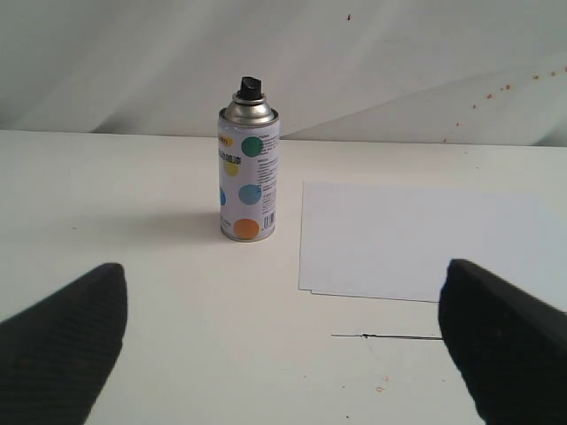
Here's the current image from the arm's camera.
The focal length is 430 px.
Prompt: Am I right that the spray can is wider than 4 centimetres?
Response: yep

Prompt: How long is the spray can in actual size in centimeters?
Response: ~17 centimetres

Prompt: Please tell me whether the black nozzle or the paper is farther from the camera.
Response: the paper

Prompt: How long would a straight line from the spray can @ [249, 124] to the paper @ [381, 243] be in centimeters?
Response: ~19 centimetres

